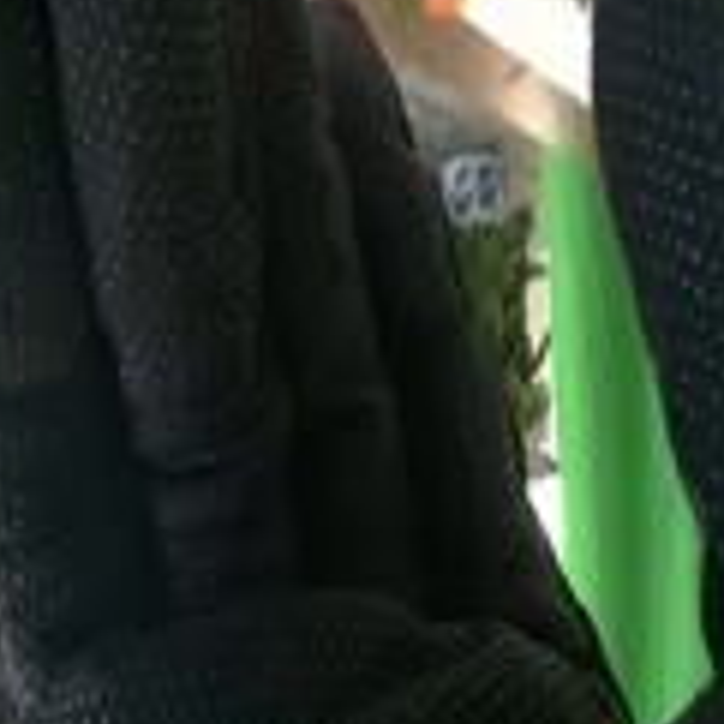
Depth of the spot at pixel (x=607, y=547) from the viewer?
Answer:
129.5 cm
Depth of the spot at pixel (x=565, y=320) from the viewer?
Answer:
130.4 cm
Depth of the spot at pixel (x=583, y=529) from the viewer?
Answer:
131.2 cm
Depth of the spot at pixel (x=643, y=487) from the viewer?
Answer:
128.5 cm
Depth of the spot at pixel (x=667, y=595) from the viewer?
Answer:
126.1 cm
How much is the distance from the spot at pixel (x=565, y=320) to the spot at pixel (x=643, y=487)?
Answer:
21.9 cm
